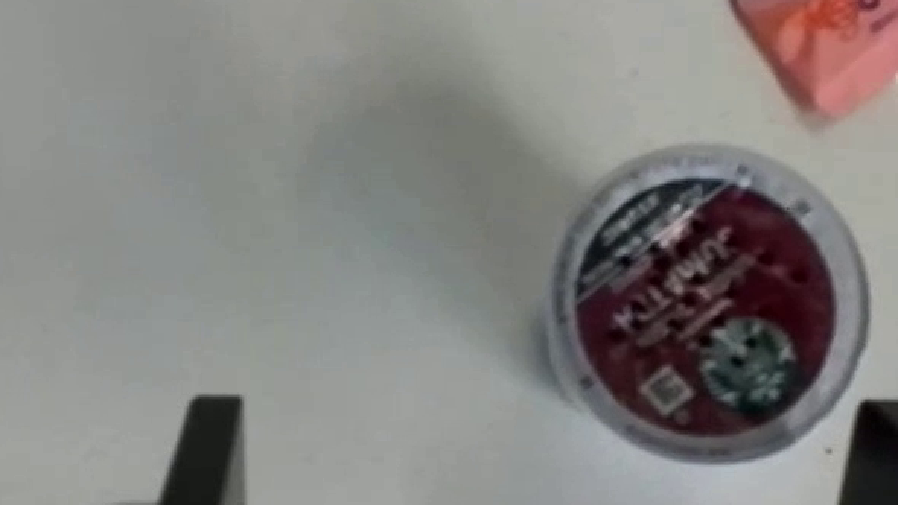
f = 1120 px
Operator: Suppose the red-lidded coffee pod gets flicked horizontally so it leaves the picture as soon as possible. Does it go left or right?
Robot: right
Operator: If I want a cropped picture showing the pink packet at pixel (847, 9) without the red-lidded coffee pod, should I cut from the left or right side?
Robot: left
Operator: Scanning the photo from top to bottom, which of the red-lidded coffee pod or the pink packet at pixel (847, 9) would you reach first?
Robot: the pink packet
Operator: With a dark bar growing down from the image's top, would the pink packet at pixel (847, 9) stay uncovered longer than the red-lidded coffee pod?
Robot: no
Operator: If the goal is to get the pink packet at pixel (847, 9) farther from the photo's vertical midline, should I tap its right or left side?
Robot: left
